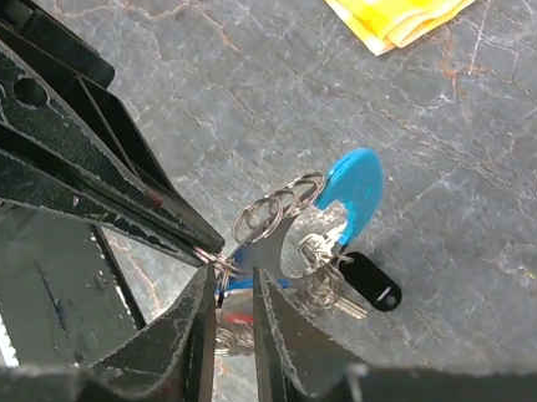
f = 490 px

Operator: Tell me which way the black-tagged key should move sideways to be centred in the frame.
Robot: Left
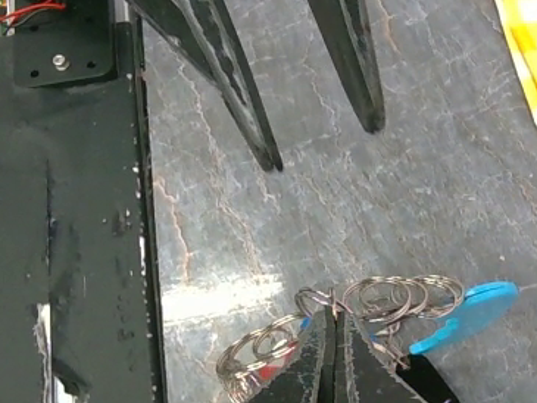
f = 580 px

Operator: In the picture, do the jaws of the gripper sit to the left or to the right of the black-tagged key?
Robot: Left
